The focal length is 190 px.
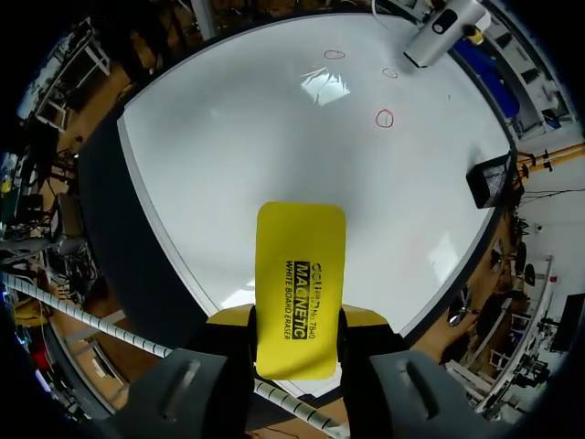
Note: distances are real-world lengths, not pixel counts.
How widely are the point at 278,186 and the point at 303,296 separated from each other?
0.477 feet

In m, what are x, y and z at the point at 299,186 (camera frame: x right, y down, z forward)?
(0.002, -0.042, 0.214)

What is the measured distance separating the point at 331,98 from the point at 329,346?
0.914 feet

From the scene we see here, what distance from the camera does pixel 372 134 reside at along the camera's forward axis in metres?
0.227

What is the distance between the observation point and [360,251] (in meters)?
0.216

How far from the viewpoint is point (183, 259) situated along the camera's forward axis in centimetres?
19.7

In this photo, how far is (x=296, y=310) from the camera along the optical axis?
0.299ft

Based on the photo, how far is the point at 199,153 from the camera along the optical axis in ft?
0.675

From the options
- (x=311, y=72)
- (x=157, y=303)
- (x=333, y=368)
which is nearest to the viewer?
(x=333, y=368)

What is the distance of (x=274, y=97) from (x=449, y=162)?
297 millimetres

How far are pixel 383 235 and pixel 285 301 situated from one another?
0.172 m

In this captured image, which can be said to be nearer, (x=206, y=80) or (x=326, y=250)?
(x=326, y=250)

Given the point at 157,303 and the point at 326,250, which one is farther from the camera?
the point at 157,303

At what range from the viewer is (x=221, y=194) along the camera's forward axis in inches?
8.10

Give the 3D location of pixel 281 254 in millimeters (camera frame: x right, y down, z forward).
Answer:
(-8, 15, 94)

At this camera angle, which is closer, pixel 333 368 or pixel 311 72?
pixel 333 368

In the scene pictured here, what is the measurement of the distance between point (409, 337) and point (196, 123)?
1.427 feet

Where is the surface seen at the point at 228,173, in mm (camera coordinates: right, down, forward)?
(-79, -58, 208)

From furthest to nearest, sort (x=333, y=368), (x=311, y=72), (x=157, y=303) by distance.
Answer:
(x=311, y=72) → (x=157, y=303) → (x=333, y=368)

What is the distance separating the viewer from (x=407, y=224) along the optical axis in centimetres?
22.5

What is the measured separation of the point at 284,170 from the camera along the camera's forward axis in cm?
21.3

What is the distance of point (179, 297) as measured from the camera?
19.8cm

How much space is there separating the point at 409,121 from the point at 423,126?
0.107ft
